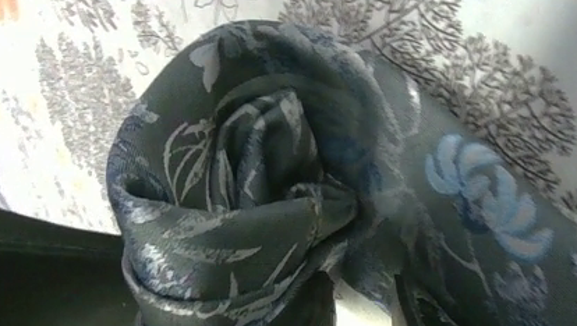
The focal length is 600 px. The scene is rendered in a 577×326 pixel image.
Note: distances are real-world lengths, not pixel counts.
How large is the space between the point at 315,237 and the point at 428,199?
0.085ft

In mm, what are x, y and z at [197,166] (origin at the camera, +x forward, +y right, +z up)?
(136, -19, -1)

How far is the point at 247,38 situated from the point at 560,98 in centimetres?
7.1

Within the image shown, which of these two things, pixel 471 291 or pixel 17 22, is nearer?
pixel 471 291

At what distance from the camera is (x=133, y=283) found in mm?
123

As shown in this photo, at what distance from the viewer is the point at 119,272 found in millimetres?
136

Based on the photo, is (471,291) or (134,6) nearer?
(471,291)

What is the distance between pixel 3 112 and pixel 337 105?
0.44m

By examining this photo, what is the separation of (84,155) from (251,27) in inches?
9.36

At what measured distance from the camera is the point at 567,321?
0.310 feet

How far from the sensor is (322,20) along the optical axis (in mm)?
153

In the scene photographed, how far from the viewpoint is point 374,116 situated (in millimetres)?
131

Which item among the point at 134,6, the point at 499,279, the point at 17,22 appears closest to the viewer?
the point at 499,279

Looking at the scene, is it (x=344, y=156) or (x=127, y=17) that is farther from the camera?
(x=127, y=17)

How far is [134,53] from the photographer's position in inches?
10.15

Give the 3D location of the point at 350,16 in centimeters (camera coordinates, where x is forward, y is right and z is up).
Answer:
(14.4, 1.5, 3.4)

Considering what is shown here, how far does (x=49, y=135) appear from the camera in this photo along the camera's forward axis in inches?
16.06

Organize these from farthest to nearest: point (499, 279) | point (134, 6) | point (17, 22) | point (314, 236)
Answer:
point (17, 22), point (134, 6), point (314, 236), point (499, 279)

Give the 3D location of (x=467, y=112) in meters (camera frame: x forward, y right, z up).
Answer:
(0.122, 0.037, 0.011)

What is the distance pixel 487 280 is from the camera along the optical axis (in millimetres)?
108

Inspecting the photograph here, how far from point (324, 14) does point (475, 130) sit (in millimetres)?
52

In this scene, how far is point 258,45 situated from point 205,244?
0.167ft

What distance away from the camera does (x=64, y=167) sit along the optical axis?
0.40 metres
